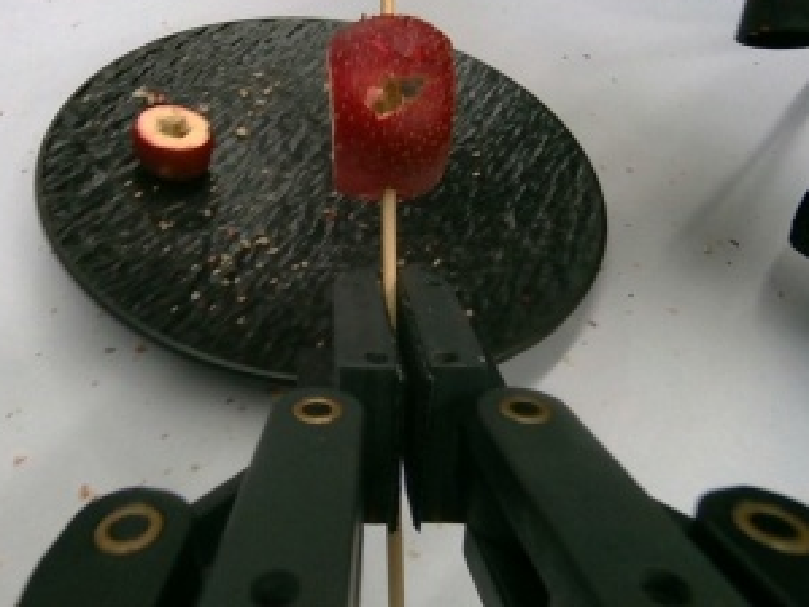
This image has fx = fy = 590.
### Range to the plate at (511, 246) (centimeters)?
Around 21.0 centimeters.

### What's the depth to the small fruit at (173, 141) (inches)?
Around 8.2 inches.

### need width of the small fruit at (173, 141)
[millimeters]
Around 27 millimeters.

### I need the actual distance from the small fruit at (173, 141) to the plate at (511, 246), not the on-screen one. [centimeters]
Around 12.6 centimeters.

